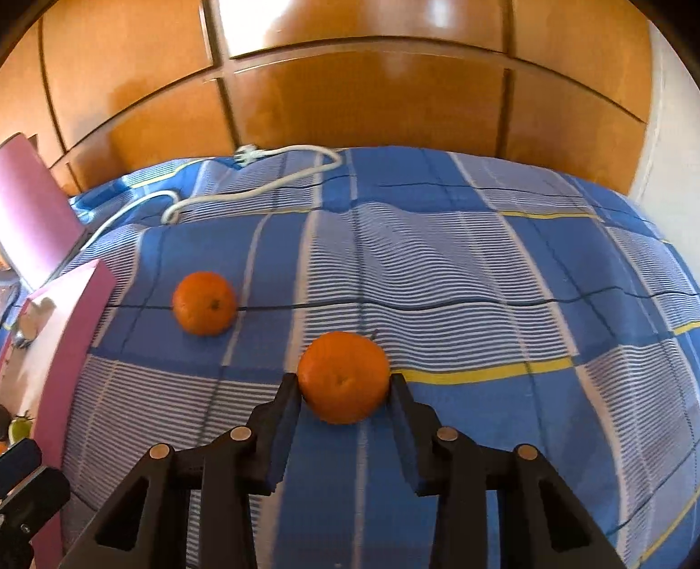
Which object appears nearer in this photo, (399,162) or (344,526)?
(344,526)

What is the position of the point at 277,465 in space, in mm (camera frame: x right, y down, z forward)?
(-22, 54, 68)

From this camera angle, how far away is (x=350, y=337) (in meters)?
0.11

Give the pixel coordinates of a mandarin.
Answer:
[344, 375]

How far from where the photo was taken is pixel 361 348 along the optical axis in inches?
4.24

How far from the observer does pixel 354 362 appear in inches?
4.03

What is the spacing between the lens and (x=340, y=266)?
18.7 cm

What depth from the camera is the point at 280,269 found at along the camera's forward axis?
0.19 m

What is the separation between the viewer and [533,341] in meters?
0.14

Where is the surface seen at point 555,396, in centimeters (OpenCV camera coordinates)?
(11.2, 5.7, 11.0)

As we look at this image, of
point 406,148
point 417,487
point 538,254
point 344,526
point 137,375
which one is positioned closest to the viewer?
point 417,487

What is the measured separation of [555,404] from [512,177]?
0.929 ft

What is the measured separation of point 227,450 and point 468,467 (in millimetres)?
68

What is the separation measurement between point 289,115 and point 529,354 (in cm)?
37.9

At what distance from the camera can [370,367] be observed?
103 mm

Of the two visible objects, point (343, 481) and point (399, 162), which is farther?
point (399, 162)

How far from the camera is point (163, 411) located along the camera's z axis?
11.8cm

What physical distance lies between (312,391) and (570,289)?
0.642ft

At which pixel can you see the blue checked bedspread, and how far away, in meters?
(484, 280), 0.173 meters
